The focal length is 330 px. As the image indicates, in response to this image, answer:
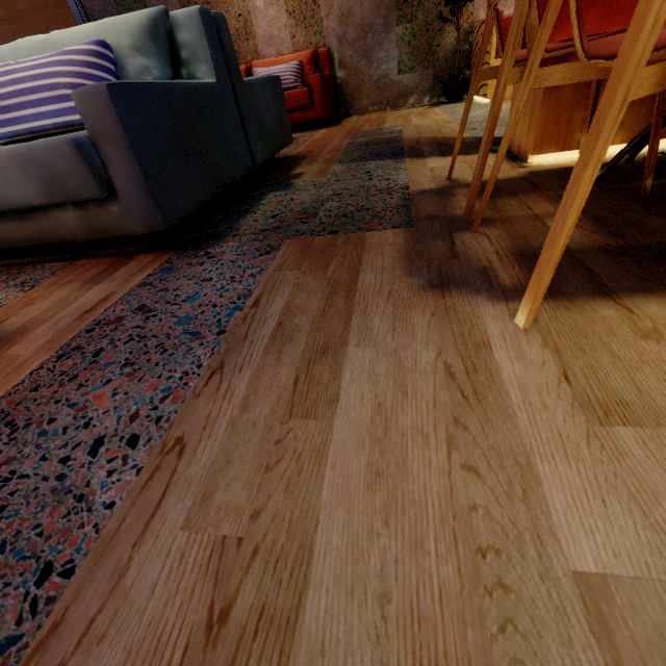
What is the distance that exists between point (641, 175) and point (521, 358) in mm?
1282

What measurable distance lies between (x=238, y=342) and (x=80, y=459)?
38 cm

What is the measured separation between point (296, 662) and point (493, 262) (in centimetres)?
95

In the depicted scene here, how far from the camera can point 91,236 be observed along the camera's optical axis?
1.40m

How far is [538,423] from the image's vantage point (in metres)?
0.53

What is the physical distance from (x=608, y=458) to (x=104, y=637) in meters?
0.68

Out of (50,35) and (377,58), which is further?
(377,58)

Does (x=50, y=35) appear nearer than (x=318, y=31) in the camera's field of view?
Yes

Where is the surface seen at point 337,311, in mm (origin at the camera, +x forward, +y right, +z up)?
(870, 12, 56)

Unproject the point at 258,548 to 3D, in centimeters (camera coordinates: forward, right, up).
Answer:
(44, -10, -29)

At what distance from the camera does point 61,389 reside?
2.57 feet

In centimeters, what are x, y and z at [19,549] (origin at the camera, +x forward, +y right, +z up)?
(49, -46, -32)

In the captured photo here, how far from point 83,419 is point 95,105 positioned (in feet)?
3.43

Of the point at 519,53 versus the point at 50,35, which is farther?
the point at 50,35

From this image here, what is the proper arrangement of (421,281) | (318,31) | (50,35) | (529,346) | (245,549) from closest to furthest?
1. (245,549)
2. (529,346)
3. (421,281)
4. (50,35)
5. (318,31)

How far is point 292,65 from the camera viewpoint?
4523 millimetres

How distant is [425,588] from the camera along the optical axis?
1.26ft

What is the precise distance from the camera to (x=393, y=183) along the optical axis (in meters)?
1.77

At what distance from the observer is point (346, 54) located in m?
4.83

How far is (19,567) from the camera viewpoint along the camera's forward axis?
471mm

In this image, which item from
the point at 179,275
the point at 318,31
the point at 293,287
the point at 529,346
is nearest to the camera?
the point at 529,346

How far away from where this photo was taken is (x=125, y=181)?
122 cm

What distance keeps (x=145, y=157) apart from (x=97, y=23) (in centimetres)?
94
